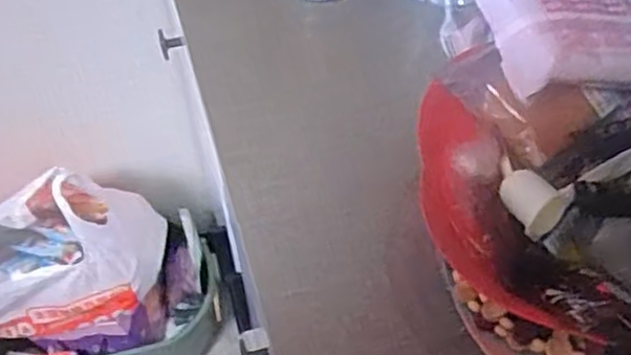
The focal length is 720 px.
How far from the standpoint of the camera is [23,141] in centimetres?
130.2

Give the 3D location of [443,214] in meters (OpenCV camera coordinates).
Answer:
(0.089, 0.026, 0.496)

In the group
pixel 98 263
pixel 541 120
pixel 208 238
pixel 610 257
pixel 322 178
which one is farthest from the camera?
pixel 208 238

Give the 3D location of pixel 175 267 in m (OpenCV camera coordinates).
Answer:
(-0.265, 0.172, 1.358)

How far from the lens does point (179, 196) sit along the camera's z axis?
142.6 centimetres

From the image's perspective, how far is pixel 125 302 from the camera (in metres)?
1.20

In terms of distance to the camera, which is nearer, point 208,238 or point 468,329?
point 468,329

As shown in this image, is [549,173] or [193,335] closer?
[549,173]

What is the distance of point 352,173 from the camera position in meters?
0.63

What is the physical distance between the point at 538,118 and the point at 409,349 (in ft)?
0.63

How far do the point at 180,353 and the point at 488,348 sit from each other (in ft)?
3.10

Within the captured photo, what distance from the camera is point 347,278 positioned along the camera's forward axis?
571 mm

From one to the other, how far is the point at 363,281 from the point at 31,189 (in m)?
0.72

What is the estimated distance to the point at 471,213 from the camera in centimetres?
48.4

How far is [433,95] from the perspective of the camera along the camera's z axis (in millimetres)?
497

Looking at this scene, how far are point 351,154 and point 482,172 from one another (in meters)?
0.18

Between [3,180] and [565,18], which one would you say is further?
[3,180]

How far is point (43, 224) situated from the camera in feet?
4.20

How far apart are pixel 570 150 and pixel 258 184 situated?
270 millimetres

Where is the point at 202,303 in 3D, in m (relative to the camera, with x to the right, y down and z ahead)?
(-0.215, 0.241, 1.363)

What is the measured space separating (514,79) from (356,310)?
8.64 inches

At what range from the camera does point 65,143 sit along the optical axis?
1313 mm

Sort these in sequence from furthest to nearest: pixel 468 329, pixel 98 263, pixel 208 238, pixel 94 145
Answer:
pixel 208 238 > pixel 94 145 > pixel 98 263 > pixel 468 329
